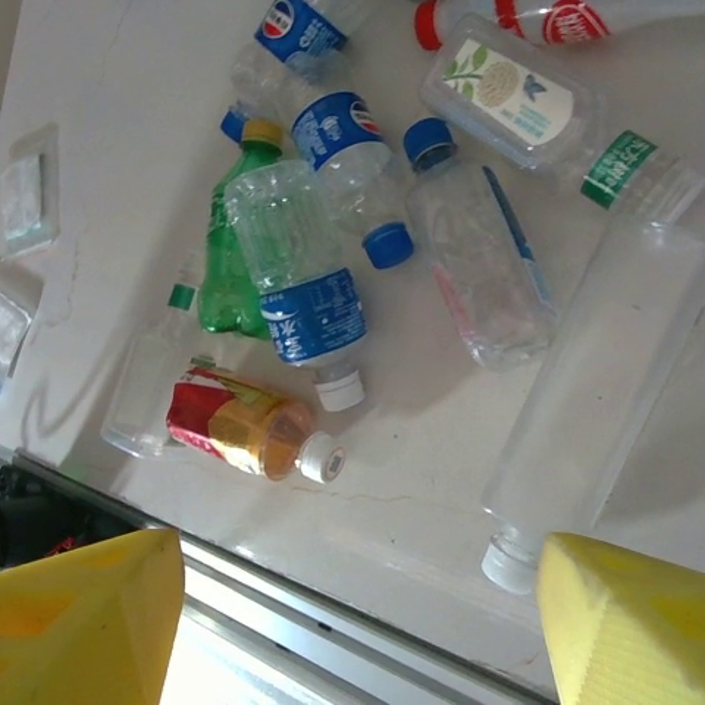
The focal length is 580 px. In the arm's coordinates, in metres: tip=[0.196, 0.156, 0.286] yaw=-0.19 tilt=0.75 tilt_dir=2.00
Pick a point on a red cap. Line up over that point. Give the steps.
Red cap: pixel (425, 30)
Where the gripper would land: (568, 468)
Error right in the image ≈ -0.085 m
Error up in the image ≈ 0.282 m
Image right, in the arm's axes = (cos(yaw), sin(yaw)) = (cos(-0.19), sin(-0.19)) = (0.982, -0.189)
Image up, in the arm's axes = (-sin(yaw), cos(yaw)) = (0.189, 0.982)
Move = error right × image right + error up × image up = -0.085 × (0.982, -0.189) + 0.282 × (0.189, 0.982) = (-0.030, 0.293) m
Goal = tip + move = (0.196, 0.156) + (-0.030, 0.293) = (0.166, 0.449) m
Distance to move = √((-0.030)² + 0.293²) = 0.295 m
Lined up already (within 0.02 m)? 0.295 ≥ 0.02, so no
